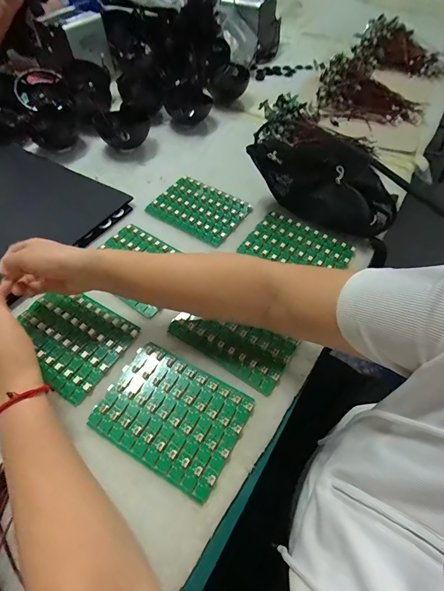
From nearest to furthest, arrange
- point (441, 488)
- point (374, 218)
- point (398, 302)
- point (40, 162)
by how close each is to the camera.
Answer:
point (441, 488) → point (398, 302) → point (374, 218) → point (40, 162)

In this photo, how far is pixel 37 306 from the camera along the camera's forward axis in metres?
0.482

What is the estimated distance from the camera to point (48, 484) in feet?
0.946

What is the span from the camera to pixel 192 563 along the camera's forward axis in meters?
0.318

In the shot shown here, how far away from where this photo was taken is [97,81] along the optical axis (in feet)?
2.541

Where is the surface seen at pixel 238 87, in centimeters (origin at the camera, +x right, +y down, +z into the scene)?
(4.1, -53.9, 84.6)

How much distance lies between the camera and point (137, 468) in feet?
1.222

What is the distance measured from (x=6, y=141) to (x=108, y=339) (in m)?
0.584

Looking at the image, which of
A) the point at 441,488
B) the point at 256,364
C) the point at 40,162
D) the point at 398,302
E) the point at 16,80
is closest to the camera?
the point at 441,488

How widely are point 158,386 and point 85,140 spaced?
59.8 centimetres

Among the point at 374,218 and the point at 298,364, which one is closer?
the point at 298,364

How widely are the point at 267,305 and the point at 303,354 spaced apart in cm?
11.9

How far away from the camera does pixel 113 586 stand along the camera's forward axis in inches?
10.23

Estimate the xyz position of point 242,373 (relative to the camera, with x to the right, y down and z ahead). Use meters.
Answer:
(0.027, 0.102, 0.429)

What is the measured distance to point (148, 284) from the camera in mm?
393

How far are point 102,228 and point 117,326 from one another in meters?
0.205

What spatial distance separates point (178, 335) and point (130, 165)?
1.414ft

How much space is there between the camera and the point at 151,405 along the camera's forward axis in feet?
1.318

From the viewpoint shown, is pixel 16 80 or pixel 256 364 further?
pixel 16 80

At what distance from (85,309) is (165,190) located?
287mm

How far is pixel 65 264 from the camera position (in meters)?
0.386

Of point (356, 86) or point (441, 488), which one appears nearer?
point (441, 488)

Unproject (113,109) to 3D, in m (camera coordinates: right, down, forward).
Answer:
(-0.250, -0.430, 0.755)
